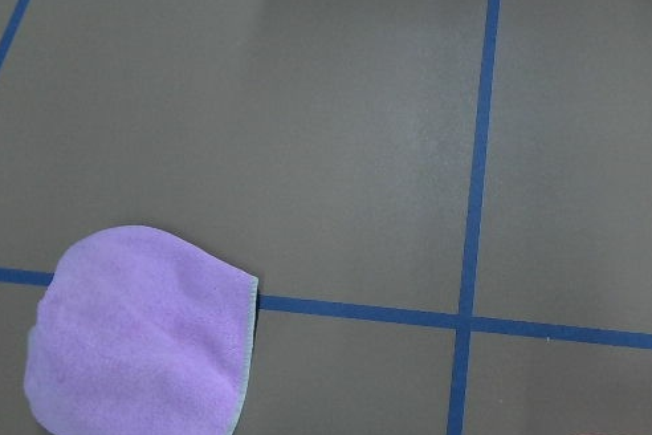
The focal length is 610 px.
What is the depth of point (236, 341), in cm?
41.2
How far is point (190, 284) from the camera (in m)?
0.418
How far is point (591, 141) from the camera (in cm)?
46.3
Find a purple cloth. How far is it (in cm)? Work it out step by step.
Pixel: (142, 334)
Opposite edges: (38, 314), (247, 374)
Size in the image = √((247 - 38)² + (374 - 314)²) = 217 px
True size ≈ 12.9 cm
Distance = focal length × true size / size in the image = 610 × 12.9 / 217 = 36.3 cm
